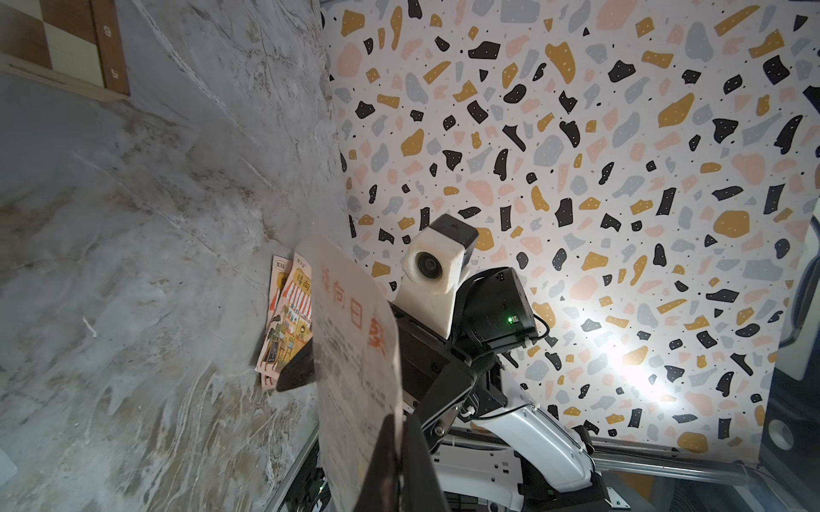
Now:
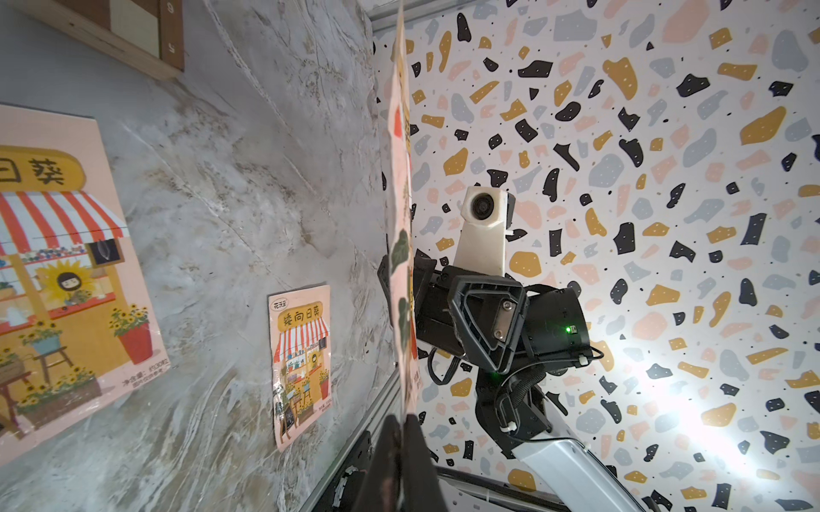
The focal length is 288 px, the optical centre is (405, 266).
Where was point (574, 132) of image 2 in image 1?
[521, 114]
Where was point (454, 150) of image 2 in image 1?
[410, 131]
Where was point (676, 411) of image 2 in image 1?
[604, 356]
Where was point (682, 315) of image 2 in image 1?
[609, 277]
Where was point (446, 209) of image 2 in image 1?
[406, 189]
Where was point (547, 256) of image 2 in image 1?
[498, 230]
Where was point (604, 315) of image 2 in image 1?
[547, 281]
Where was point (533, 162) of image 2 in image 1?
[484, 143]
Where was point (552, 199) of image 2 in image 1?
[502, 178]
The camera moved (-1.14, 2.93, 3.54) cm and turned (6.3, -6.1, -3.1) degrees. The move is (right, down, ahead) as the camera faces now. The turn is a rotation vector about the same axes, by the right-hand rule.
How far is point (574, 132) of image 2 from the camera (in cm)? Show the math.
Match in image 1: (521, 114)
Lens distortion: small, but non-square pixels can throw off triangulation
Estimated depth ≈ 56.1 cm
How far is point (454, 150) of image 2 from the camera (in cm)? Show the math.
Match in image 1: (410, 131)
Lens distortion: small, but non-square pixels can throw off triangulation
Estimated depth ≈ 62.9 cm
